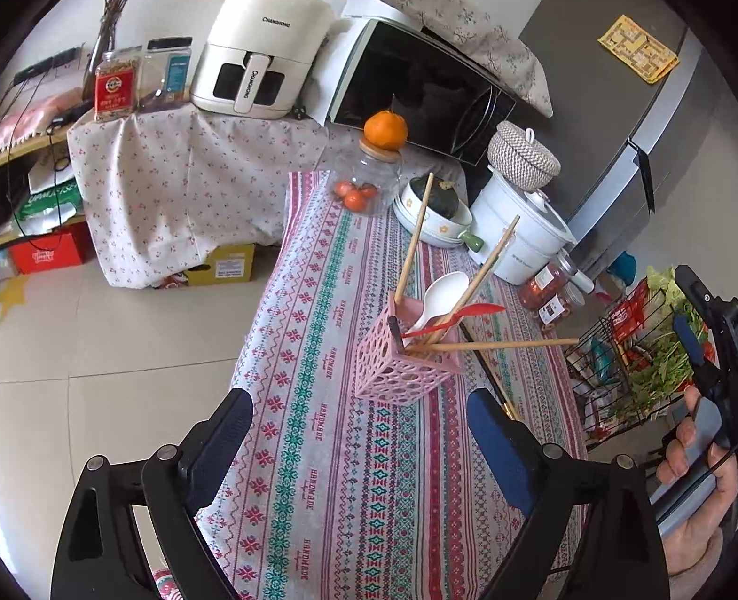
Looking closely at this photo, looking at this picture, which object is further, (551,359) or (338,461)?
(551,359)

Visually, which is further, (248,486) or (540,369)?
(540,369)

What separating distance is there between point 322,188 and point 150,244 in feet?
1.281

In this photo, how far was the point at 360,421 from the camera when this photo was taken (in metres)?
0.293

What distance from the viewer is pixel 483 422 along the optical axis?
9.0cm

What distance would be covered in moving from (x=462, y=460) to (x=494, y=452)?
0.279 metres

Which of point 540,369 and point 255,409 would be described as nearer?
point 255,409

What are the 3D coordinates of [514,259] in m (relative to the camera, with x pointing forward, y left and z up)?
(0.555, -0.310, 0.088)

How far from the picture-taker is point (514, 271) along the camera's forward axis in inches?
22.73

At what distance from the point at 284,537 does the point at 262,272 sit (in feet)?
2.262

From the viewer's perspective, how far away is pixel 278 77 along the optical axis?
16.64 inches

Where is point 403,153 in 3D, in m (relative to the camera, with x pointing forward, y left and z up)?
(0.679, -0.091, 0.382)

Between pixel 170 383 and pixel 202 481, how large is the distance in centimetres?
58.8

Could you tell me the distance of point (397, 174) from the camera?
0.545 m

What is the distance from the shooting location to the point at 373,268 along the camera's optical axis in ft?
1.504

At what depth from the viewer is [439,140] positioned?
65.1 cm

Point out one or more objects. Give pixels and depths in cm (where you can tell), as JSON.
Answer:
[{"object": "patterned tablecloth", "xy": [351, 465], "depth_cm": 25.6}, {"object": "pink perforated utensil holder", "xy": [406, 359], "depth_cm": 24.0}, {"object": "red spoon", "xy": [463, 312]}, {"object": "wire rack", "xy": [624, 362]}, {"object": "white spoon", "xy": [441, 296], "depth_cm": 28.6}, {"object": "dark chopstick", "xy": [491, 375], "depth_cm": 41.0}]

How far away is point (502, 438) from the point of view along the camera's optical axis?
7.7 centimetres
